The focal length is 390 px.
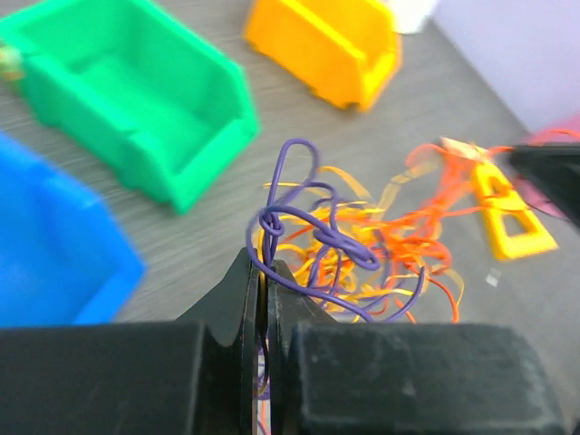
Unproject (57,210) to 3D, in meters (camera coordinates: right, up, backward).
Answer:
(-0.130, 0.004, -0.212)

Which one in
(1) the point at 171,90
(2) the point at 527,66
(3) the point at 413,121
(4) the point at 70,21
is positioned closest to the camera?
(4) the point at 70,21

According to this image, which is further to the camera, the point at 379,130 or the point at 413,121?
the point at 413,121

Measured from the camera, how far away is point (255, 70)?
0.46 metres

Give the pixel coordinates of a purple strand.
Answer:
[269, 222]

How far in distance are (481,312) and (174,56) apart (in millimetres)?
398

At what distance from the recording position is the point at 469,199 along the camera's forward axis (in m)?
0.50

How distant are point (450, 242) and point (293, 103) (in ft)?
0.79

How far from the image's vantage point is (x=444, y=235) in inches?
17.80

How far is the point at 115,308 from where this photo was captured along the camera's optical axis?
9.20 inches

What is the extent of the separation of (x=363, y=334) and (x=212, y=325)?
2.03 inches

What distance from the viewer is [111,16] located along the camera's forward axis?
0.34m

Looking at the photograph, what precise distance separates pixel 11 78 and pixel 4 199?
0.480 feet

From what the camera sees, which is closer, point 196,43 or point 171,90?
point 196,43

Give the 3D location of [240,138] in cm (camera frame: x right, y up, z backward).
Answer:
(-4.5, 7.2, -35.5)

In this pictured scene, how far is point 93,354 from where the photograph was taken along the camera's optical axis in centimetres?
3.2

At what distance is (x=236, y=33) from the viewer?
47.4 cm

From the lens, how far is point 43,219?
231 millimetres
